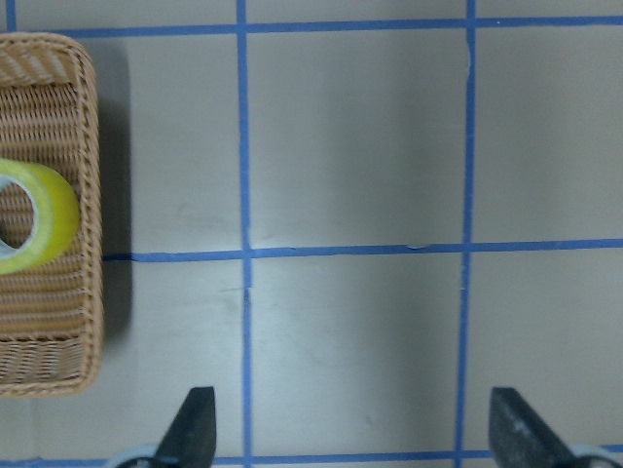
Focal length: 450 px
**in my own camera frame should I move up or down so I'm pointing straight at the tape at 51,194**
The answer is up.

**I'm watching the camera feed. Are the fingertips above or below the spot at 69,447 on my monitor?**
In the picture, the fingertips are above the spot at 69,447.

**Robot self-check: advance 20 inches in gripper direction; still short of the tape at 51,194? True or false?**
False.

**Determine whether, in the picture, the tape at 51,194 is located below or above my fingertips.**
In the picture, the tape at 51,194 is above the fingertips.

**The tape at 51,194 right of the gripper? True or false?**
False.

